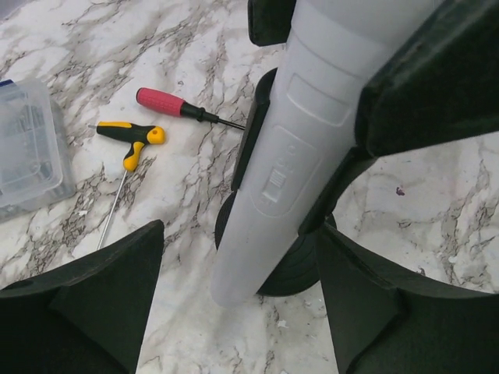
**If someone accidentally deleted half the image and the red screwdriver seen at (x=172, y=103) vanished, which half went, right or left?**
left

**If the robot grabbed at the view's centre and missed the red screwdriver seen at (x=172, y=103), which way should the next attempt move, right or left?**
left

